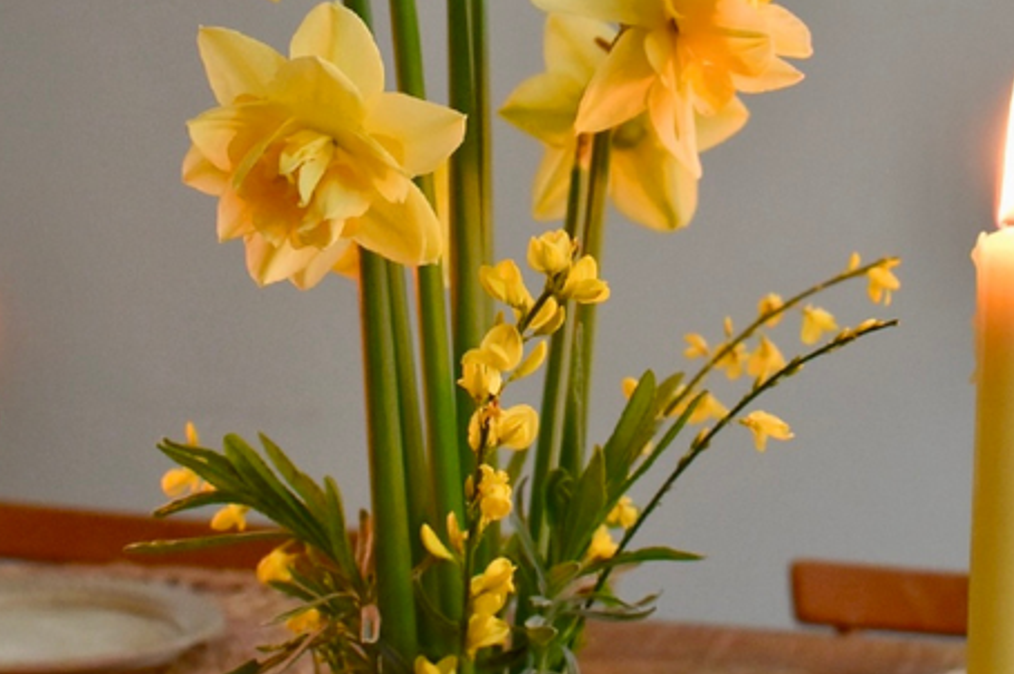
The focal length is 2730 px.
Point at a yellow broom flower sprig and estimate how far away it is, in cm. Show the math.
Position in the image: (731, 418)
Edges: (592, 590), (865, 271)
Size in the image = sqrt((865 - 592)^2 + (590 - 271)^2) = 420 px
True size: about 11.7 cm
Distance from the camera = focal length * true size / size in the image = 2730 * 11.7 / 420 = 76.0 cm
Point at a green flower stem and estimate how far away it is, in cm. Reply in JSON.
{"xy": [412, 81], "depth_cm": 77.0}
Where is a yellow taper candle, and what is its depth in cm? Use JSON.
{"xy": [1012, 530], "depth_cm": 71.4}
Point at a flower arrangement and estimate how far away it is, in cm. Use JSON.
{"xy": [412, 201], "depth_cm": 71.9}
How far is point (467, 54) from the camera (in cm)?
78.8
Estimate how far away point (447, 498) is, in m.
0.766
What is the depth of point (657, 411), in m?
0.773
